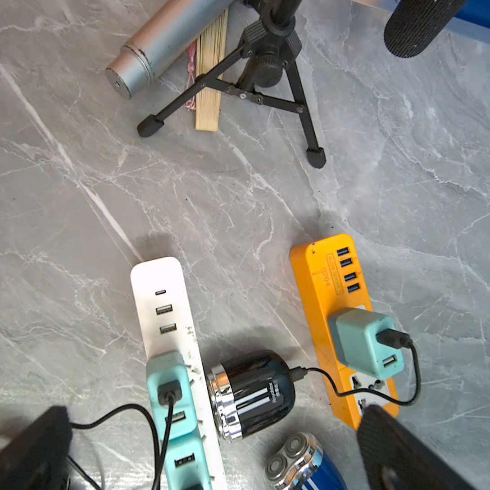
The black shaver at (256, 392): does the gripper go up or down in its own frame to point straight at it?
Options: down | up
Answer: down
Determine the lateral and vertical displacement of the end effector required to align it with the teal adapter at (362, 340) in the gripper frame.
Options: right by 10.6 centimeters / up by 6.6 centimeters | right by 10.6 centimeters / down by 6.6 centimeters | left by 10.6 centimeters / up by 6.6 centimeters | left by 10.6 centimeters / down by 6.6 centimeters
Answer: right by 10.6 centimeters / down by 6.6 centimeters
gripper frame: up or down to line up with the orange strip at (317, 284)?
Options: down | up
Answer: down
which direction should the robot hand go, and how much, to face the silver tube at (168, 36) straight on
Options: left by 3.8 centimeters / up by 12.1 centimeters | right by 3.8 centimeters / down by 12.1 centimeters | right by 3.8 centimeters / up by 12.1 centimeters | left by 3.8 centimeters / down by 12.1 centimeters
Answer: left by 3.8 centimeters / up by 12.1 centimeters
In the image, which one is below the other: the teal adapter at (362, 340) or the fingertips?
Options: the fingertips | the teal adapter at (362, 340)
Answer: the fingertips
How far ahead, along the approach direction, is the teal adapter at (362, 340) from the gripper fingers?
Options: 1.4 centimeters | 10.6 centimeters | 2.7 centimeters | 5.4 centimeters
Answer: 10.6 centimeters
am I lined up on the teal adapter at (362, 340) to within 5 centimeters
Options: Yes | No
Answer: No
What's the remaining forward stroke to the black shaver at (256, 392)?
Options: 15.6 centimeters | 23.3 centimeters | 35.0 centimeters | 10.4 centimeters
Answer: 10.4 centimeters
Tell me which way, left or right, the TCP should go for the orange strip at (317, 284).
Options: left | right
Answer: right
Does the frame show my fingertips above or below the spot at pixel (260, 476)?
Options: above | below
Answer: above
